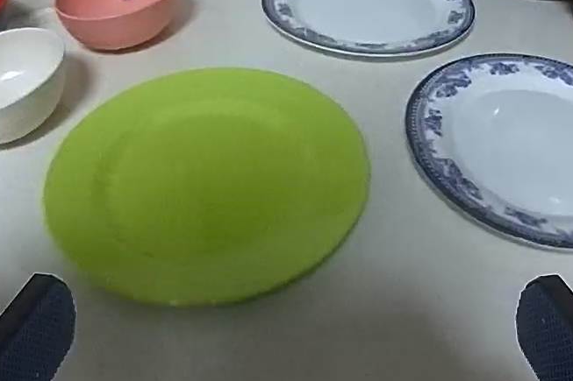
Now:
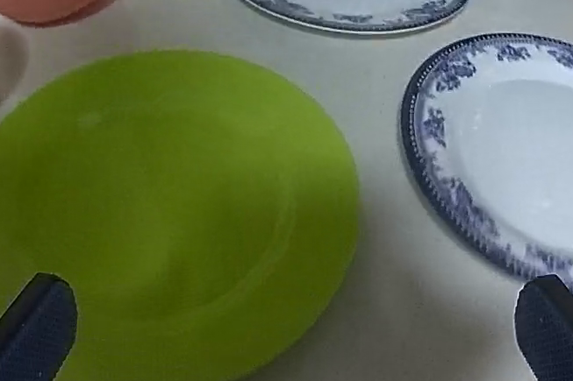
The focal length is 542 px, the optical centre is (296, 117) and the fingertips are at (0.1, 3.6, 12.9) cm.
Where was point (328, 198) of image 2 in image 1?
[343, 169]
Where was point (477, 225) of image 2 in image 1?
[464, 191]
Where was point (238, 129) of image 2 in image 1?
[274, 125]
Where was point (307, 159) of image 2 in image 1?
[328, 144]
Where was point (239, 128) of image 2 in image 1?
[275, 124]
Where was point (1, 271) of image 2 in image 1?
[83, 233]
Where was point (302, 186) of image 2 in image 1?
[323, 163]
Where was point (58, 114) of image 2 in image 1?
[127, 116]
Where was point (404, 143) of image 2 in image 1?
[407, 135]
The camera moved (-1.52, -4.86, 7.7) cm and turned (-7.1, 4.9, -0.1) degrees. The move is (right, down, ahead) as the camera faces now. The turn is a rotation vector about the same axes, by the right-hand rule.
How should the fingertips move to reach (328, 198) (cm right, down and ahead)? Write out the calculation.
In image 1: (343, 169)
Lens distortion: small
Corrected for the turn = (343, 169) rotated by (7.1, -4.9, 0.1) degrees = (296, 102)
Disparity in y = 102 − 198 = -96 px
Pixels from centre = 102 − 117 = -15 px
Depth = (focal length × move down − pixels from centre × move ahead) ÷ disparity = (542 × (-4.86) − (-15) × 7.7) ÷ (-96) = (-2634.12 − (-115.5)) ÷ (-96) = -2518.62 ÷ (-96) = 26.2 cm
Right of the camera = (x − centre x) × depth ÷ focal length = (328 − 296) × 26.2 ÷ 542 = 1.5 cm
Down from the camera = (y − centre y) × depth ÷ focal length = (198 − 117) × 26.2 ÷ 542 = 3.9 cm
Offset = (right, down, depth) − fingertips = (1.5, 3.9, 26.2) − (0.1, 3.6, 12.9) = (1.4, 0.3, 13.3) cm
Would the fingertips close on that exact spot? no
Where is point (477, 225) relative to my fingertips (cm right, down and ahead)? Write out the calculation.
In image 1: (464, 191)
Lens distortion: small
Corrected for the turn = (464, 191) rotated by (7.1, -4.9, 0.1) degrees = (413, 123)
Disparity in y = 123 − 225 = -102 px
Pixels from centre = 123 − 117 = 6 px
Depth = (focal length × move down − pixels from centre × move ahead) ÷ disparity = (542 × (-4.86) − 6 × 7.7) ÷ (-102) = (-2634.12 − 46.2) ÷ (-102) = -2680.32 ÷ (-102) = 26.3 cm
Right of the camera ≈ 9.3 cm
Down from the camera ≈ 5.6 cm
Offset = (right, down, depth) − fingertips = (9.3, 5.6, 26.3) − (0.1, 3.6, 12.9) = (9.2, 2.0, 13.4) cm
Would the fingertips close on that exact spot? no
